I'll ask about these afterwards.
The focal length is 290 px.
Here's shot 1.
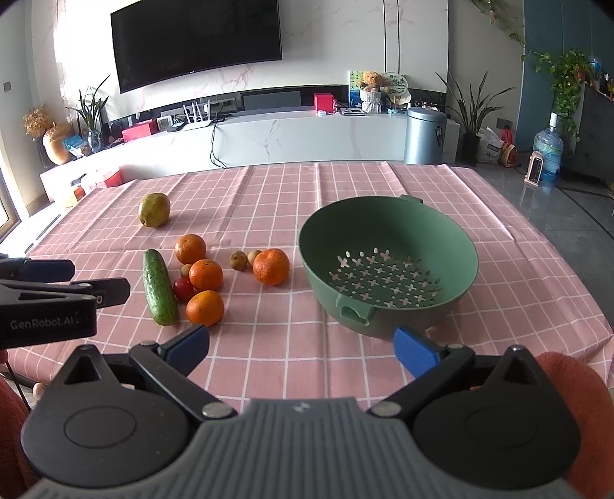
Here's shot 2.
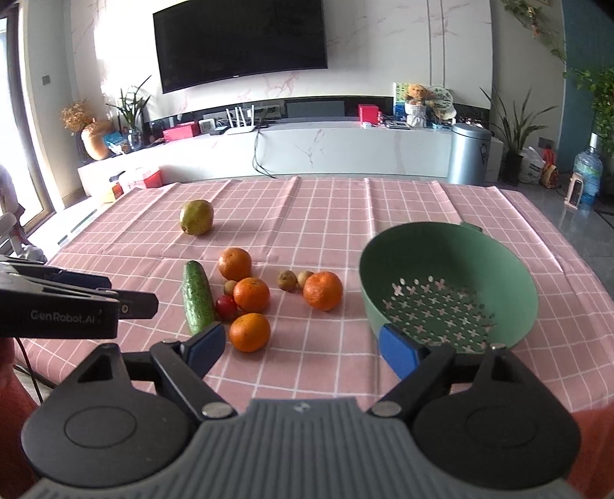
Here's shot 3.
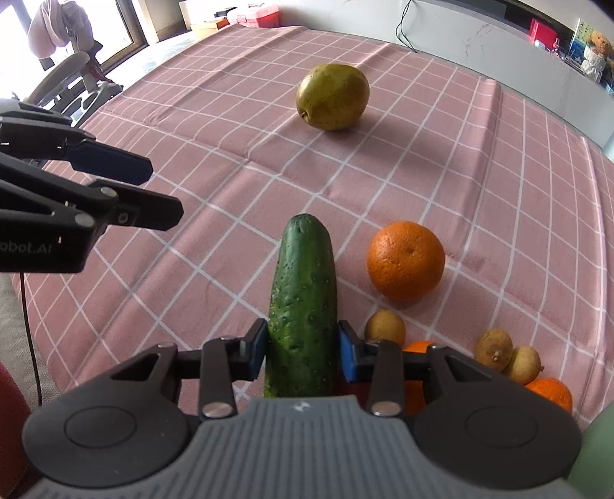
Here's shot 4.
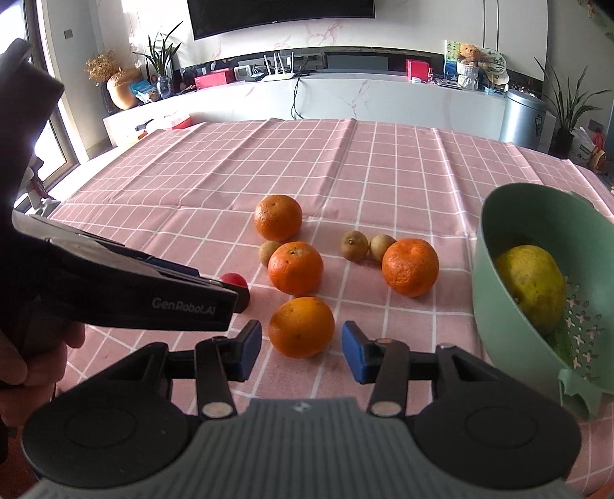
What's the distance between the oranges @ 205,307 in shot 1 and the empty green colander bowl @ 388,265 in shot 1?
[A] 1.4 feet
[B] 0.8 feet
B
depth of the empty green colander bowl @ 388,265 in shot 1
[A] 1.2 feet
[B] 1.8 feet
A
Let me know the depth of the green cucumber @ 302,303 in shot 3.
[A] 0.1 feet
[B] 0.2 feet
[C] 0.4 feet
C
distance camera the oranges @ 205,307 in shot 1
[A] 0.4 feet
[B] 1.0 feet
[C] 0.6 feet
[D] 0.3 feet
B
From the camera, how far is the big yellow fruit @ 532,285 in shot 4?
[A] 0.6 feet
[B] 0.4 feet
B
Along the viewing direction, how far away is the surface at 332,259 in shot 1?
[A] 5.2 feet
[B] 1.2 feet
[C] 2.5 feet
B
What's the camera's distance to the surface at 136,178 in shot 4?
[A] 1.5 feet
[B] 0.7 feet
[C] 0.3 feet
A
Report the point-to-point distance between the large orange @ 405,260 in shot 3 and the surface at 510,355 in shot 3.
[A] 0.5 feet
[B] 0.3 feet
B
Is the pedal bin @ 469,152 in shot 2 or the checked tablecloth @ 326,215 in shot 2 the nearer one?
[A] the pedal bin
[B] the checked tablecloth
B
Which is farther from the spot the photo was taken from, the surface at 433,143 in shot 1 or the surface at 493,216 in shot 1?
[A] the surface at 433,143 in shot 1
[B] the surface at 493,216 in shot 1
A
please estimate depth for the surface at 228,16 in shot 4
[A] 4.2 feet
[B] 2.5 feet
A
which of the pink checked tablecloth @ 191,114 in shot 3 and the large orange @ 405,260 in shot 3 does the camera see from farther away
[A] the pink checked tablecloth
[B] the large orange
A
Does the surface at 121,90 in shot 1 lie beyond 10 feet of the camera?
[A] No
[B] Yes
A
